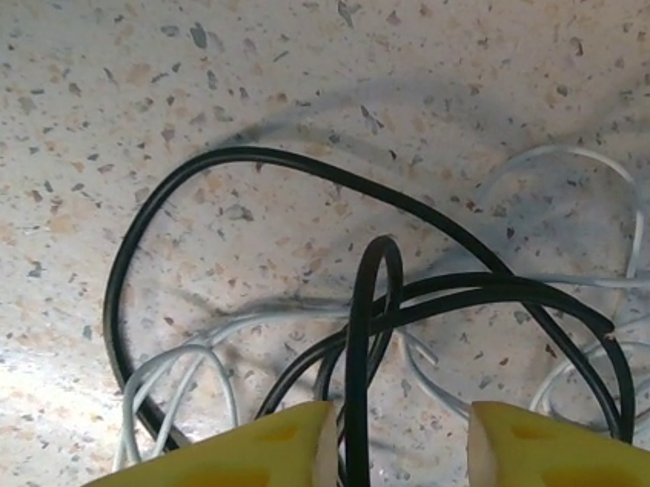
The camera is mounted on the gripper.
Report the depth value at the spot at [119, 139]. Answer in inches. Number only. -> 5.2
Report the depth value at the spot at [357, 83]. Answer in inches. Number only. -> 5.1
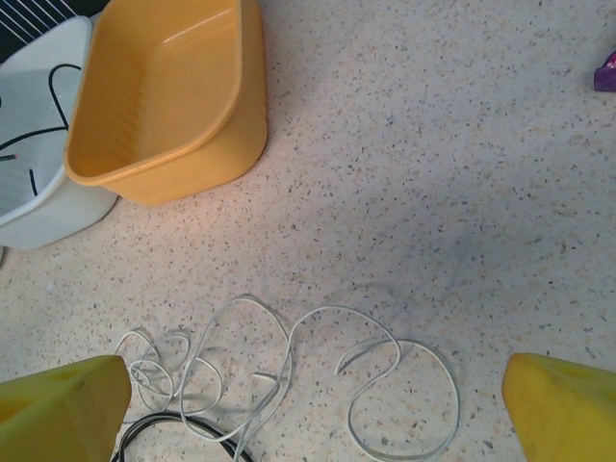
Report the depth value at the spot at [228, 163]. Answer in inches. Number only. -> 10.9
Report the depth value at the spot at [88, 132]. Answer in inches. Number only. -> 12.5
